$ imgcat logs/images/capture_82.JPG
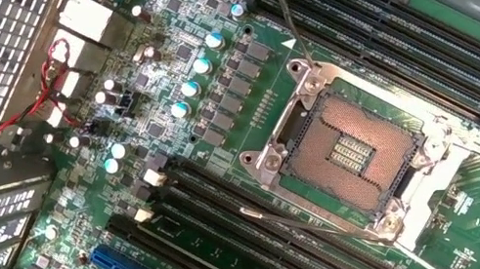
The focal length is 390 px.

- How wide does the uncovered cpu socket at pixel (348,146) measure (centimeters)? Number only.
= 6.0
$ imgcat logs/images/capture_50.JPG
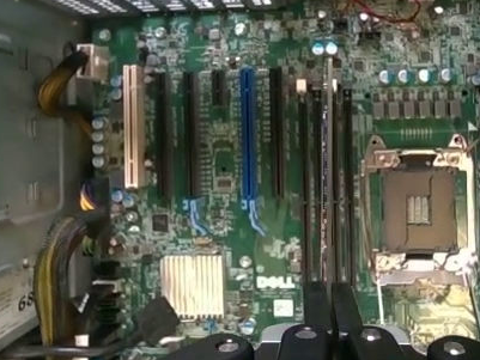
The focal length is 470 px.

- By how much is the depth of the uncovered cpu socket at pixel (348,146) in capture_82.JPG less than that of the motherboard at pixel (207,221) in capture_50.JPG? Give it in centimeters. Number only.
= 13.0
